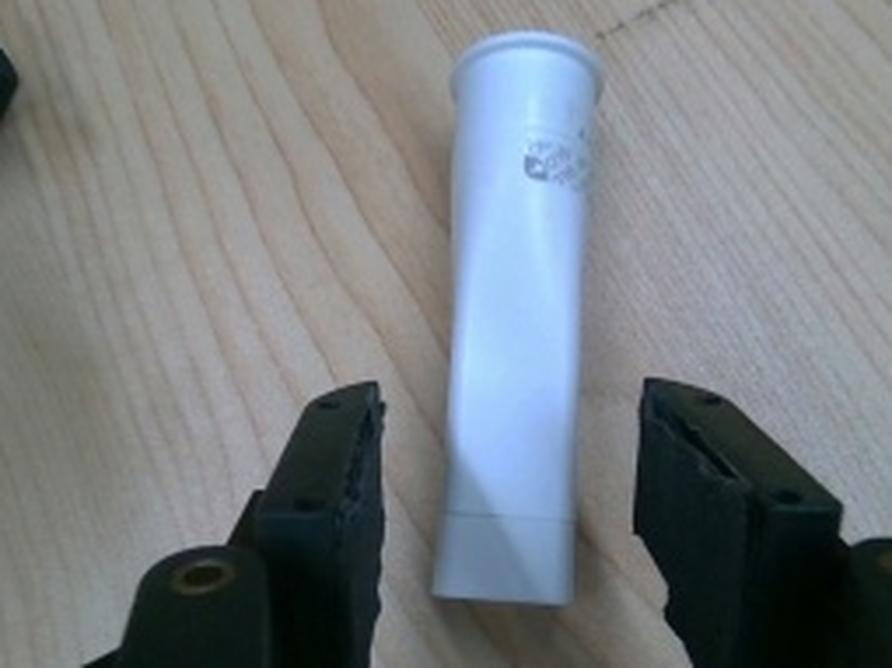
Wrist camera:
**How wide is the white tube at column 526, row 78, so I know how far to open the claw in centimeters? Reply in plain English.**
1.8 cm

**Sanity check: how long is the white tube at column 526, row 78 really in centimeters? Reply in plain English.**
It's 8.7 cm long.

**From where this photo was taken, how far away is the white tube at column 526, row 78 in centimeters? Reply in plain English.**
11.9 cm from the camera.

